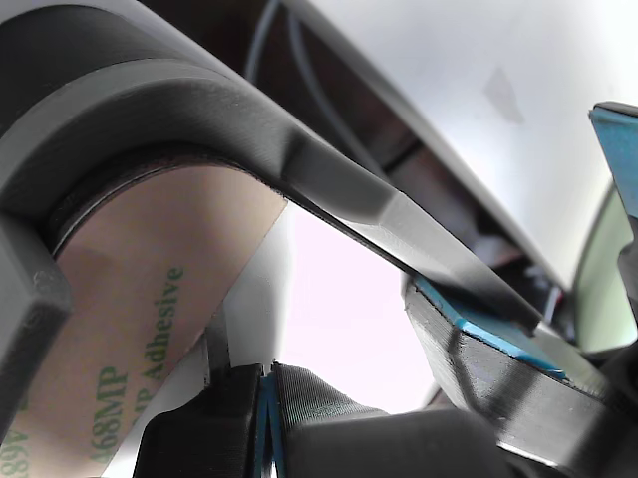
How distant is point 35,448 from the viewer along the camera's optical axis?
4.03 inches

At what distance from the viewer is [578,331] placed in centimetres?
58.0

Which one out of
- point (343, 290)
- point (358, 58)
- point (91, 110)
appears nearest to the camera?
point (91, 110)

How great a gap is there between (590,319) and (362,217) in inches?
20.17

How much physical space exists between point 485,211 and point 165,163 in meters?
0.319

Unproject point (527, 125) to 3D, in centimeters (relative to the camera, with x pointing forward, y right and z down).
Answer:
(37.4, 11.3, -7.4)

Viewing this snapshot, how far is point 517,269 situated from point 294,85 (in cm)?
27.4

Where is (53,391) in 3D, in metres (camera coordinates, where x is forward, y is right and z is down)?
(0.099, -0.044, 0.022)

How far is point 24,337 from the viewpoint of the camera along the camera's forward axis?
0.073 meters

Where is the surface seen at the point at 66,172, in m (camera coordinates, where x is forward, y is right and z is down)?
(0.091, -0.038, -0.012)

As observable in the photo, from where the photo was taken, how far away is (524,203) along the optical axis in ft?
1.383

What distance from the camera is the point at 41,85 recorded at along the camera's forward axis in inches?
3.85

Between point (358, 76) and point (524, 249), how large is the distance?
0.237 metres

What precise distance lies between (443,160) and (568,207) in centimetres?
18.1

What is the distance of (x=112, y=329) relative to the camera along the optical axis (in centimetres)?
10.2

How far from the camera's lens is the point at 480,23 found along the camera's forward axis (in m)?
0.298

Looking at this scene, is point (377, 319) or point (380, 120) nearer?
point (377, 319)

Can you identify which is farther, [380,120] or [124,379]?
[380,120]

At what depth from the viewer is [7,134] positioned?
90 mm

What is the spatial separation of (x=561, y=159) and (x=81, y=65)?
14.92 inches

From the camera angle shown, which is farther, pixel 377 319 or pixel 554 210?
pixel 554 210

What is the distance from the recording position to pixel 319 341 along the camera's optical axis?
0.144 metres

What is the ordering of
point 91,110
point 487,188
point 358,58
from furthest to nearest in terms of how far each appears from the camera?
1. point 487,188
2. point 358,58
3. point 91,110
